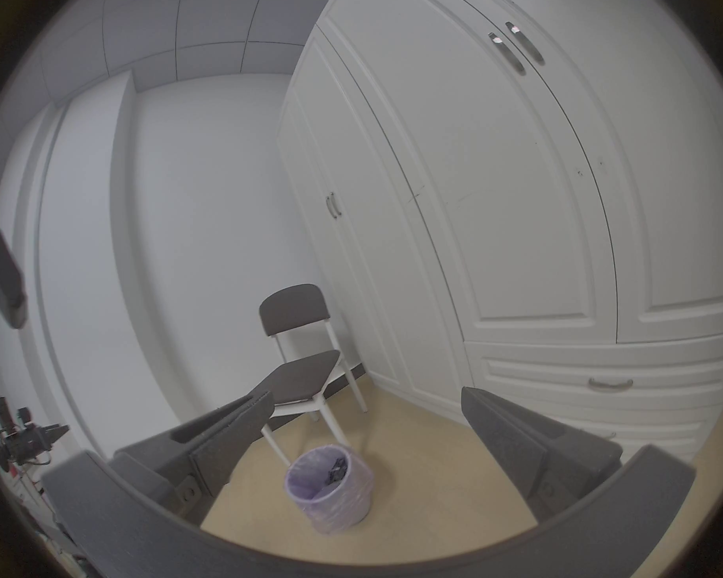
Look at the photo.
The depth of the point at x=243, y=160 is 118.6 centimeters.
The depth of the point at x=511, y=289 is 39.8 centimeters.
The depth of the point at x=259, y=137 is 125.1 centimeters.
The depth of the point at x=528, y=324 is 38.5 centimeters.
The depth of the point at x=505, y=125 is 27.3 centimeters.
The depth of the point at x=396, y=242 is 64.0 centimeters.
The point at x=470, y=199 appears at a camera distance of 40.1 centimeters.
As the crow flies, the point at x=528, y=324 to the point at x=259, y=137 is 191.8 centimeters.
